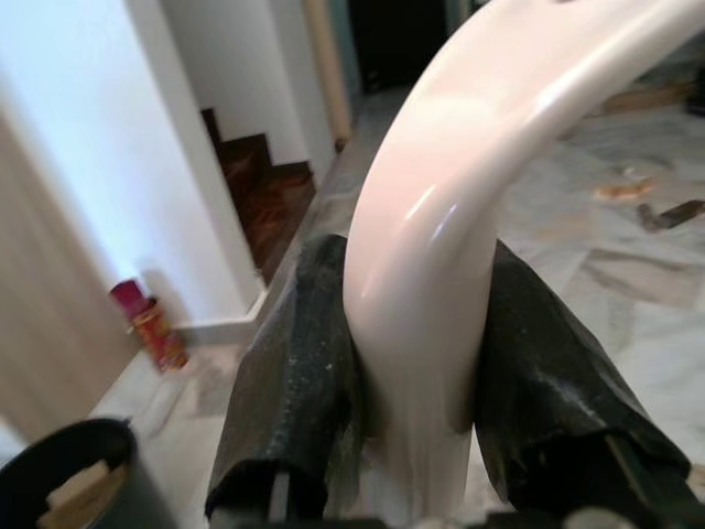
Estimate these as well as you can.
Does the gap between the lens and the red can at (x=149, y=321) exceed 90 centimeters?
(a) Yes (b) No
a
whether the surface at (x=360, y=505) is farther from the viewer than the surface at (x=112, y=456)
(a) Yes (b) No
b
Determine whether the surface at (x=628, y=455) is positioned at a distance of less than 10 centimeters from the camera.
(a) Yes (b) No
a
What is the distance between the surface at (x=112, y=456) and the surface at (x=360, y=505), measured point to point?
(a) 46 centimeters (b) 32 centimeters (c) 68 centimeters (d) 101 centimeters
d
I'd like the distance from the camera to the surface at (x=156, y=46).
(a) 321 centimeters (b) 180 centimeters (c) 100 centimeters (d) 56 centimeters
c
